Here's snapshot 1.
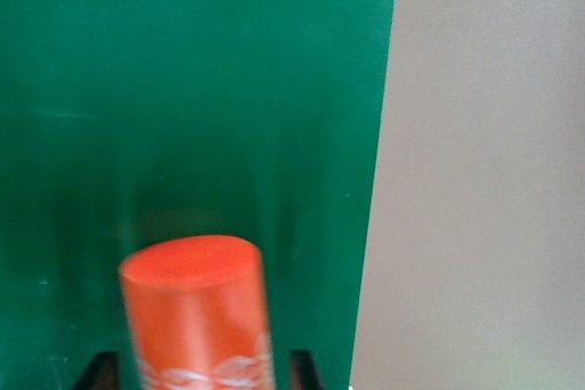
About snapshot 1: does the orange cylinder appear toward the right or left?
Left.

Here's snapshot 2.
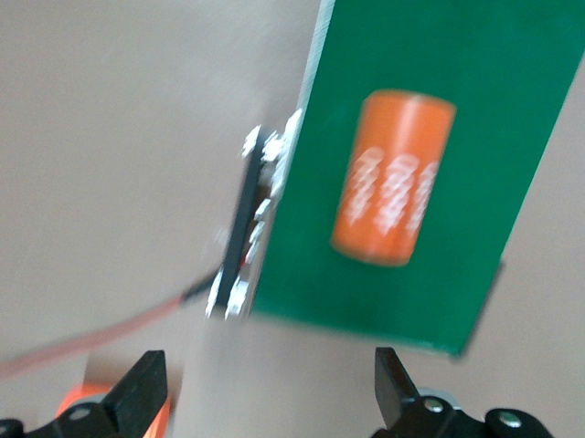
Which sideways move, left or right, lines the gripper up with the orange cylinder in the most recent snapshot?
Right.

